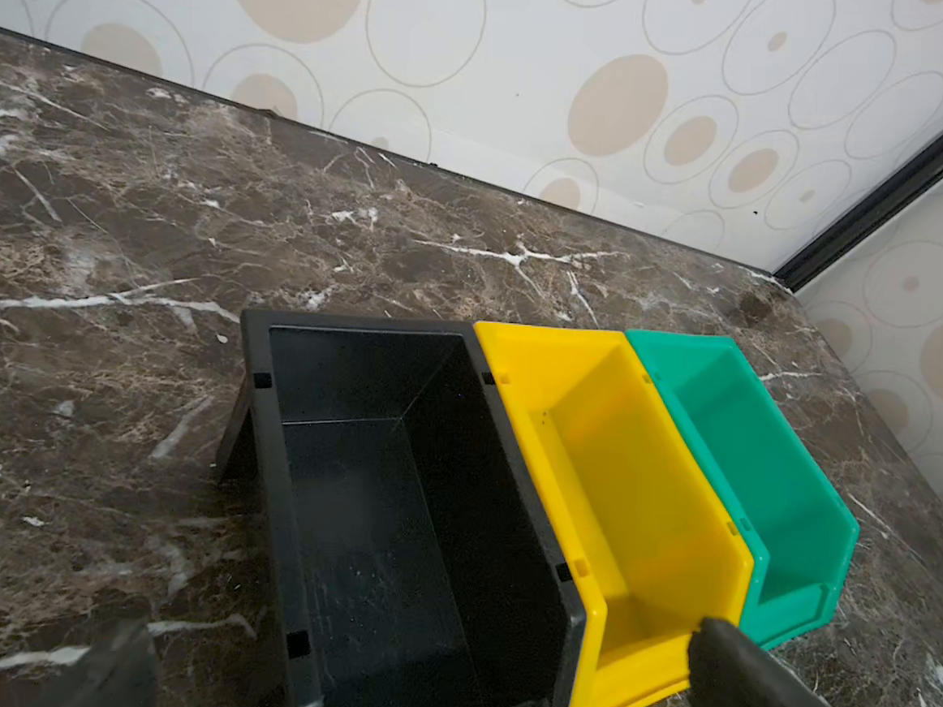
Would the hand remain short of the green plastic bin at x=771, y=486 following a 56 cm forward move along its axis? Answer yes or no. no
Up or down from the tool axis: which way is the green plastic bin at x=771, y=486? down
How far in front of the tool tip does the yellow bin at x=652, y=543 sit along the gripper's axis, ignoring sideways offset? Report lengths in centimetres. 17.3 cm
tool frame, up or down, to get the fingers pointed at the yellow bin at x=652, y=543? down
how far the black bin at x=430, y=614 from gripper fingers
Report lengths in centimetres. 19.0 cm
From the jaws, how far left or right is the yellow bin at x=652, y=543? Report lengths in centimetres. right by 13.8 cm
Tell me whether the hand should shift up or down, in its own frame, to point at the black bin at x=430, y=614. down
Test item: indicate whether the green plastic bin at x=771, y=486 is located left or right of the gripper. right
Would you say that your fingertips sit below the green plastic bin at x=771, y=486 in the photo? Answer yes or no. yes
